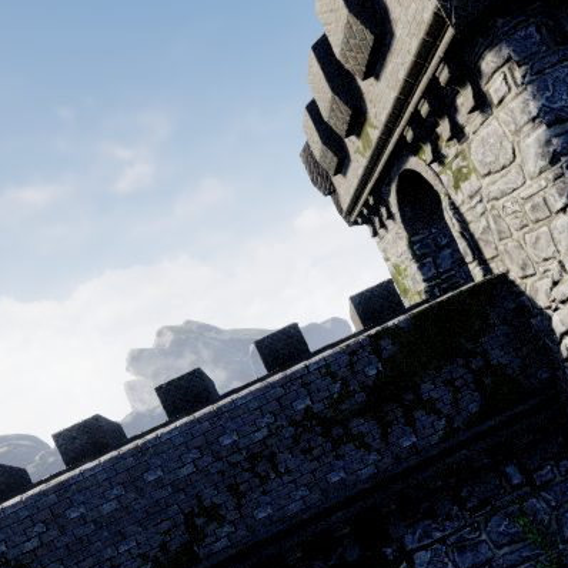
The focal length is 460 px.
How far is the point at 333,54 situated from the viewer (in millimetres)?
11277

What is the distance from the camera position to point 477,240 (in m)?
9.29

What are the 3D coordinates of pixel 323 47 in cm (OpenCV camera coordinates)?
(96, -540, 1130)

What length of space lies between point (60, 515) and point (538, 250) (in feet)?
31.3

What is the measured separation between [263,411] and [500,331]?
4.80 meters

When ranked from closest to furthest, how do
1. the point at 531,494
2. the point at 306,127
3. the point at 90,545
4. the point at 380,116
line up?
the point at 90,545 < the point at 531,494 < the point at 380,116 < the point at 306,127

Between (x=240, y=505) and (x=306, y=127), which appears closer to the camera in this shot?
(x=240, y=505)

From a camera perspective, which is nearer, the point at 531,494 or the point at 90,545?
the point at 90,545

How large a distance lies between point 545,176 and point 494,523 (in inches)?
260

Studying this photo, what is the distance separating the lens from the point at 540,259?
7.54 m

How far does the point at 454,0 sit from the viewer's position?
21.7 ft

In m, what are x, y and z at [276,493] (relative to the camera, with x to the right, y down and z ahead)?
(-0.13, 3.90, 8.08)

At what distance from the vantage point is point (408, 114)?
9187 mm

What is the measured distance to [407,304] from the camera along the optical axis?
1540 centimetres

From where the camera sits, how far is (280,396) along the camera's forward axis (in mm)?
8363

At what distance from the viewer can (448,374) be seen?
27.7 ft

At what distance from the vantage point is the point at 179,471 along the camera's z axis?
8.14 m

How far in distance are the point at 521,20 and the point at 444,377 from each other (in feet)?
18.8

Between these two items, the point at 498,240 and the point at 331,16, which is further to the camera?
the point at 331,16

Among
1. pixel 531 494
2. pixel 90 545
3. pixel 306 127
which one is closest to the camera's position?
pixel 90 545

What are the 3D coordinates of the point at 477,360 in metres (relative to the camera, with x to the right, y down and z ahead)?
(3.73, 1.50, 8.48)

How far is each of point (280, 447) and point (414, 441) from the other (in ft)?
8.32

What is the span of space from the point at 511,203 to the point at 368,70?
4.04 metres
